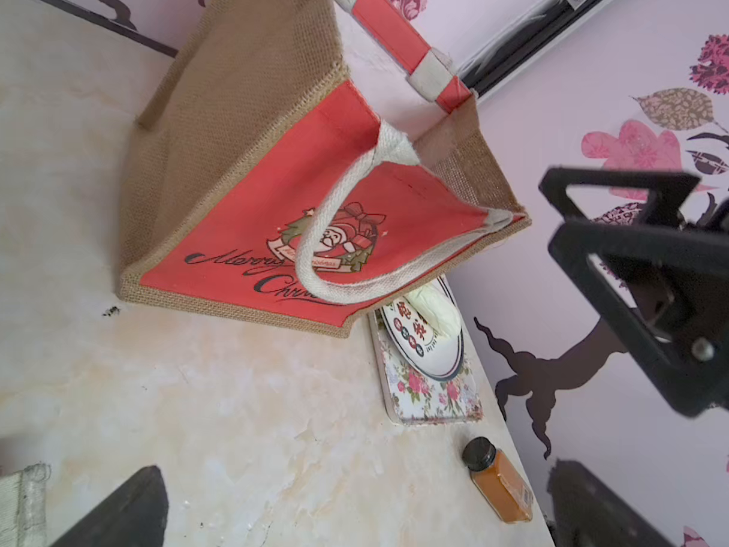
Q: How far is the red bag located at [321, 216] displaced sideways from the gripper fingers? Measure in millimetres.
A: left 19 millimetres
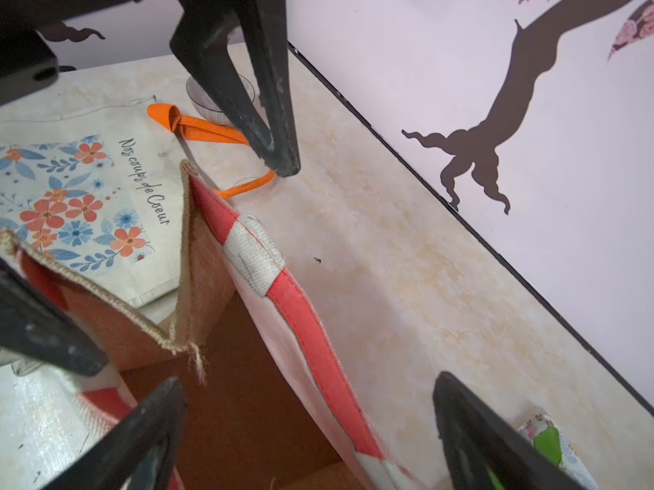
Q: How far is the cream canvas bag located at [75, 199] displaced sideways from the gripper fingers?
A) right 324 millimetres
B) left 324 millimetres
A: B)
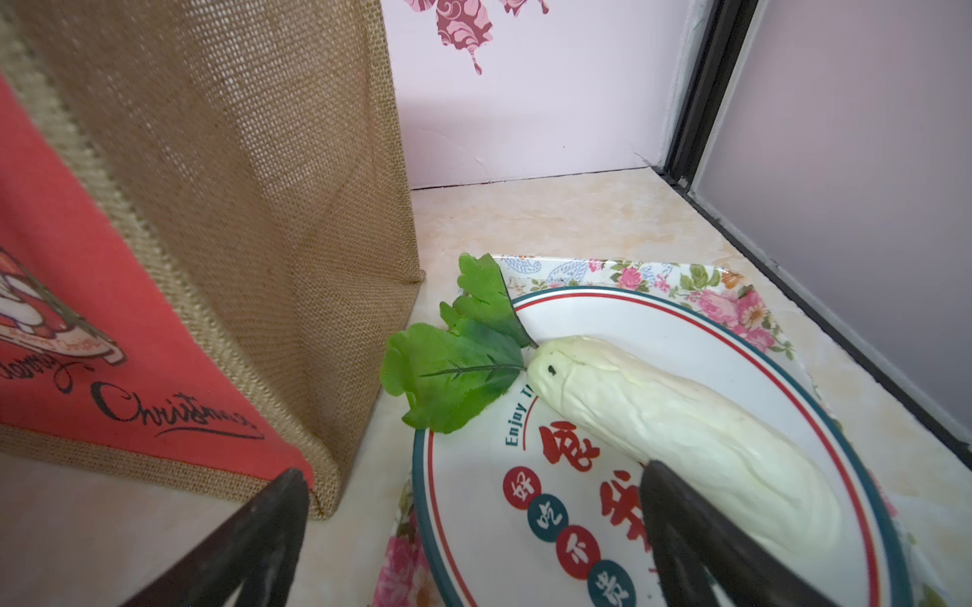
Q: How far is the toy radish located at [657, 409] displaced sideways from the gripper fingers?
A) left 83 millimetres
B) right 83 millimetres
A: B)
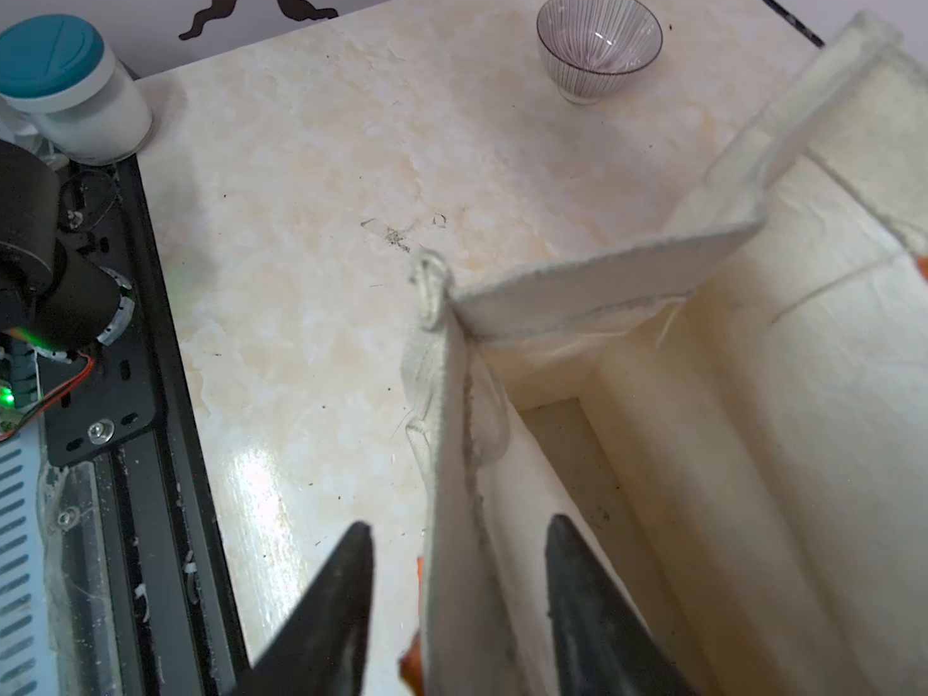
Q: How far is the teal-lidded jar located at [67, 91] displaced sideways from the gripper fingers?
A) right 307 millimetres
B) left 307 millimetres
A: B)
